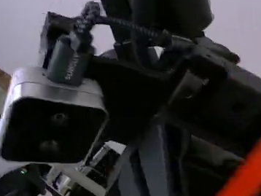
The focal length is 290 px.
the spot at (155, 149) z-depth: 12 cm
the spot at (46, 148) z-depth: 14 cm
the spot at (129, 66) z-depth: 15 cm
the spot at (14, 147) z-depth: 14 cm
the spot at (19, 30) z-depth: 83 cm
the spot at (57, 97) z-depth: 13 cm
